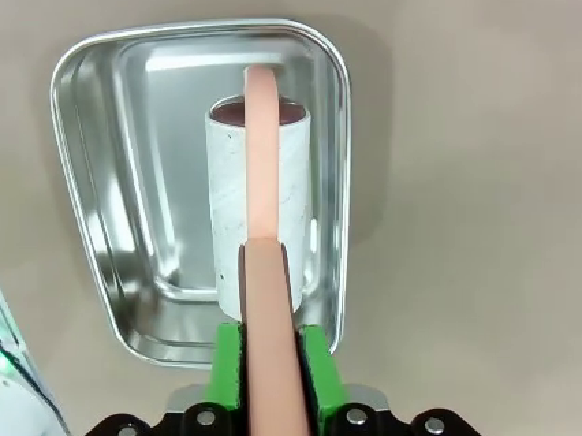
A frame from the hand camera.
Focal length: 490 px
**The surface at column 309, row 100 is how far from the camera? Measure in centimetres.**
~24.6 cm

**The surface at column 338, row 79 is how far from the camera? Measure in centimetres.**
~18.7 cm

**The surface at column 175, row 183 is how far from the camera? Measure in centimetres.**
~27.5 cm

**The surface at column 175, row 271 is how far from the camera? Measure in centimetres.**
~30.3 cm

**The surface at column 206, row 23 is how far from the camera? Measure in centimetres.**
~17.7 cm

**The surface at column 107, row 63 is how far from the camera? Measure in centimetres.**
~22.7 cm

